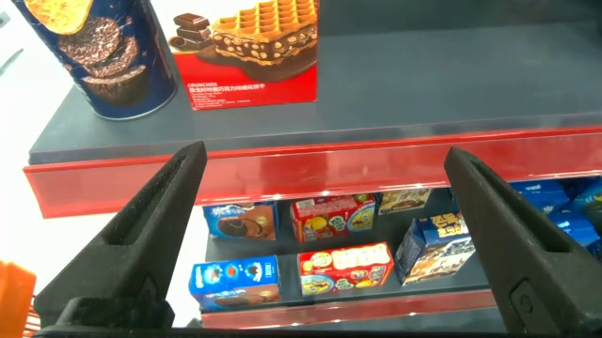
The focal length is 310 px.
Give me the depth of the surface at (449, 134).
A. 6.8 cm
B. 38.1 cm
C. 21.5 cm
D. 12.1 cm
C
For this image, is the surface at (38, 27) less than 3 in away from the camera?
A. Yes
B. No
B
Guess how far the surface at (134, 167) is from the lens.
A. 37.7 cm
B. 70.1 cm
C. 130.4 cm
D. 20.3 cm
D
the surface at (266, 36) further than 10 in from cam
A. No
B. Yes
A
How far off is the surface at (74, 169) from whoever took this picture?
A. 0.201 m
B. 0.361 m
A
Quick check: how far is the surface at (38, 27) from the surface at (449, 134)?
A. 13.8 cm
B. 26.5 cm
B
